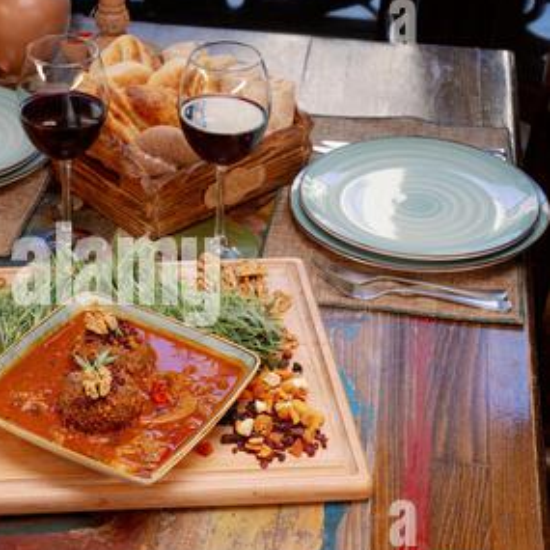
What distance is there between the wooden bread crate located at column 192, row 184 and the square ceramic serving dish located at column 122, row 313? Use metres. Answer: 0.22 m
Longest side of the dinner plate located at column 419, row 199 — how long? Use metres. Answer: 0.26 m
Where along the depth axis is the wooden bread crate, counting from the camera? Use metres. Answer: 1.84 m
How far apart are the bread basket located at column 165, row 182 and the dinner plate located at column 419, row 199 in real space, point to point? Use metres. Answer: 0.29 m
